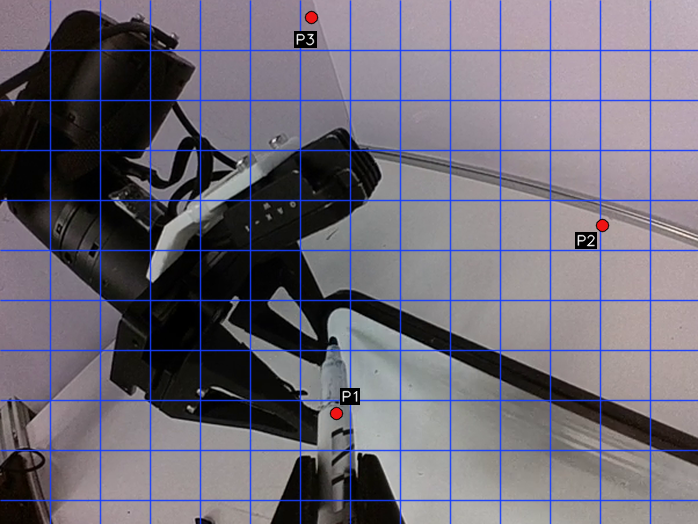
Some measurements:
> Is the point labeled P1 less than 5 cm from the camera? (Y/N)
N.
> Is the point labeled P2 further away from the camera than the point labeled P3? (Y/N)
N.
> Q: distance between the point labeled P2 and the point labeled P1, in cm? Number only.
45.2
